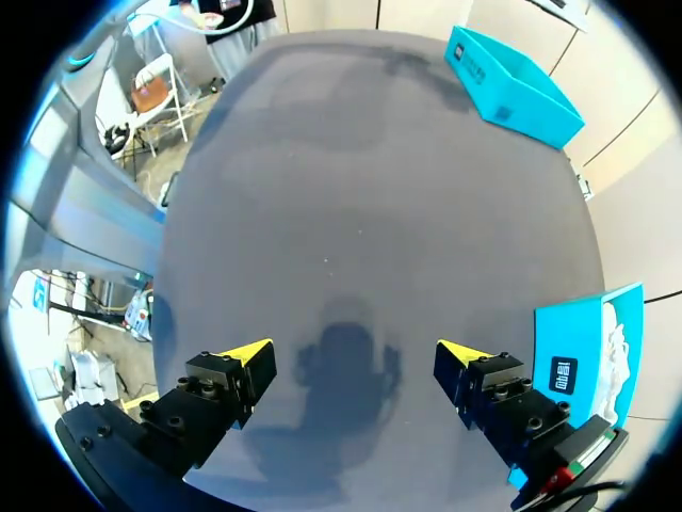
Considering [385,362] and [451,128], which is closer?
[385,362]

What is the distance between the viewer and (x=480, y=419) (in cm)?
6.0

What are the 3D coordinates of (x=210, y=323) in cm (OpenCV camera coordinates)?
(-20.7, 8.7, 26.3)

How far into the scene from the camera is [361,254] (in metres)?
0.291

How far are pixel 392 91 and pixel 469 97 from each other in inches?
8.11

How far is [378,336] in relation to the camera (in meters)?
0.268

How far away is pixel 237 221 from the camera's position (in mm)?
299

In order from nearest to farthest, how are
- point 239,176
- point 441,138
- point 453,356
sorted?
point 453,356 < point 239,176 < point 441,138

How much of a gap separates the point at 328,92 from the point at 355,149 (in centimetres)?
19.0

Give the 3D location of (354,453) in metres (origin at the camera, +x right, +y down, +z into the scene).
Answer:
(-0.001, 0.265, 0.227)

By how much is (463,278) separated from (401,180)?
171 millimetres

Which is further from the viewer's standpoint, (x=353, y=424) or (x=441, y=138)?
(x=441, y=138)

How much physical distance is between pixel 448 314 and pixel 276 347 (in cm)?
22.9

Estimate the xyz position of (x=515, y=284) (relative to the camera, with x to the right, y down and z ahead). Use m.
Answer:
(0.251, 0.034, 0.286)

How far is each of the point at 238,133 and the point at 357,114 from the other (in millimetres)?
235

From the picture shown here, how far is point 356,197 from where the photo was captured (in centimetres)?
31.0

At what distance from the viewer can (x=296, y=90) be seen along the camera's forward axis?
14.76 inches

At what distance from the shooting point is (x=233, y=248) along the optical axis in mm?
289

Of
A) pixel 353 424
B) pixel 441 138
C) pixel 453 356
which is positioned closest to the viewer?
pixel 453 356

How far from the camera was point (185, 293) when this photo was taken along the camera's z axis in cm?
27.1

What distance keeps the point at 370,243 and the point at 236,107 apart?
0.444 m

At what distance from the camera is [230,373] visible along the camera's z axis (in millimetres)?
66

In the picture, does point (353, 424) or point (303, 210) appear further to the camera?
point (303, 210)
